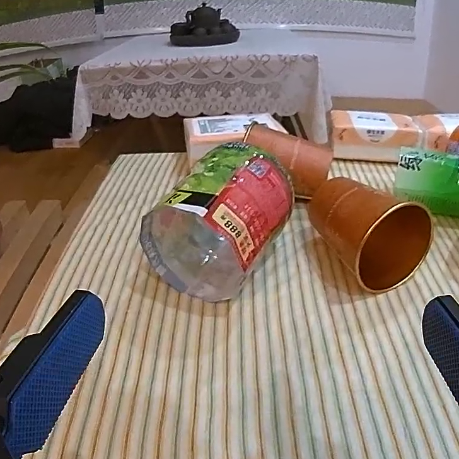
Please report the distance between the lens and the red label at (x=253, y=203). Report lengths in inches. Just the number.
10.2
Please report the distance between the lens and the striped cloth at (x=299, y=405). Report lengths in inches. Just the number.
7.6
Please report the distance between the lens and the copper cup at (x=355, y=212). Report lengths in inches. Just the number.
10.6
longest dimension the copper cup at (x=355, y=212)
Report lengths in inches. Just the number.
3.9
